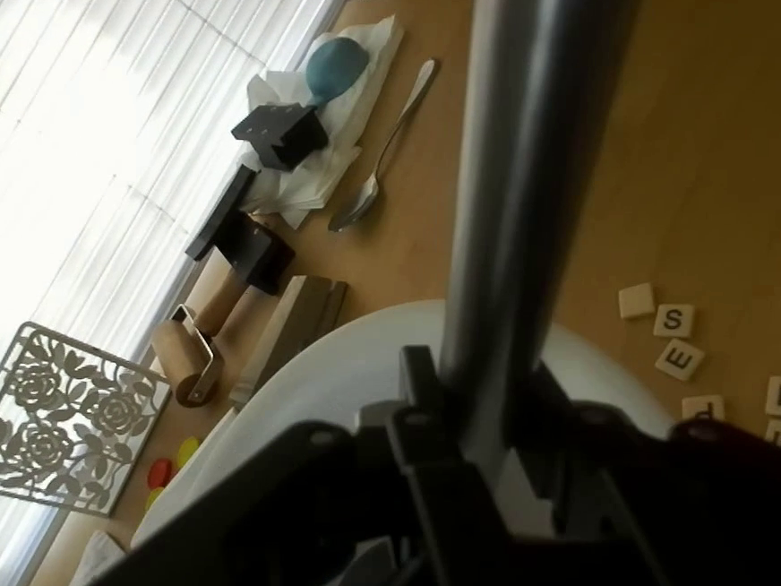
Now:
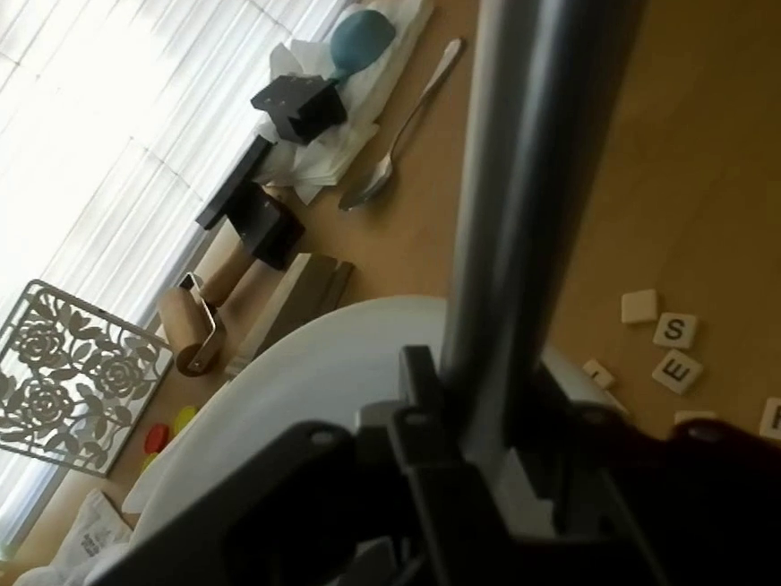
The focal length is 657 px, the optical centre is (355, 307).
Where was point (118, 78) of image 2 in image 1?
[99, 117]
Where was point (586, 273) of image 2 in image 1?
[580, 273]
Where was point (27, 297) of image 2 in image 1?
[20, 340]
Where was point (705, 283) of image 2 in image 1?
[697, 273]
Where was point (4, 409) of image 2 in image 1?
[2, 454]
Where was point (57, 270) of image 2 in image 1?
[46, 312]
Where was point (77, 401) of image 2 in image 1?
[76, 442]
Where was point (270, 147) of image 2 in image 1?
[254, 175]
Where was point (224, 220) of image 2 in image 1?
[213, 250]
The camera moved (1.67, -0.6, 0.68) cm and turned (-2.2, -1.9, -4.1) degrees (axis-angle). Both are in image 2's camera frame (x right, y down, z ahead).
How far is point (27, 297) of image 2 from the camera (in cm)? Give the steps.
Match in image 1: (20, 340)
Lens distortion: small
With the camera's turn undone = (20, 340) rotated by (2.2, 1.9, 4.1) degrees = (47, 292)
Shift in x = 47 - 27 = 20 px
Pixels from centre = 47 - 355 = -308 px
Depth = (focal length * move right - pixels from centre * move ahead) / shift = (657 * 1.67 - (-308) * 0.68) / 20 = (1097.19 - (-209.44)) / 20 = 1306.63 / 20 = 65.3 cm
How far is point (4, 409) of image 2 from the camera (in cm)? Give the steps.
Match in image 1: (2, 454)
Lens distortion: small
With the camera's turn undone = (2, 454) rotated by (2.2, 1.9, 4.1) degrees = (24, 401)
Shift in x = 24 - 4 = 20 px
Pixels from centre = 24 - 355 = -331 px
Depth = (focal length * move right - pixels from centre * move ahead) / shift = (657 * 1.67 - (-331) * 0.68) / 20 = (1097.19 - (-225.08)) / 20 = 1322.27 / 20 = 66.1 cm
